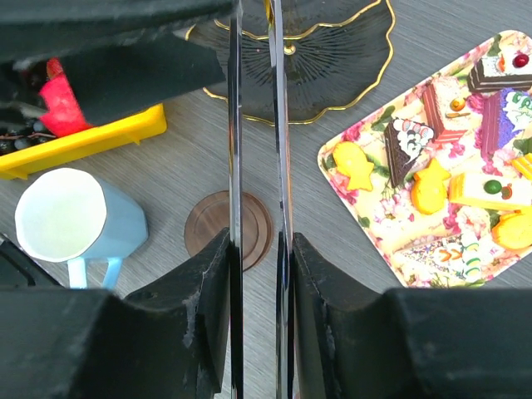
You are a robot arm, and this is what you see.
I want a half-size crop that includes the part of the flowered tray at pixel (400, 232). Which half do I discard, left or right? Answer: Left.
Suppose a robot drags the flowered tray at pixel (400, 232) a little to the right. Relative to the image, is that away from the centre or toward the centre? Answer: Away from the centre.
